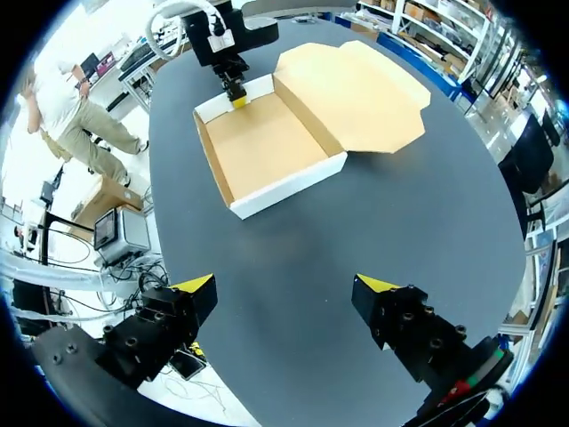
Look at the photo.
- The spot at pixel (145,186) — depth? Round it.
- Approximately 113 cm
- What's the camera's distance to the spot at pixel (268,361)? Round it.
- Approximately 17 cm
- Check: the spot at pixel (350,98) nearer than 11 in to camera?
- Yes
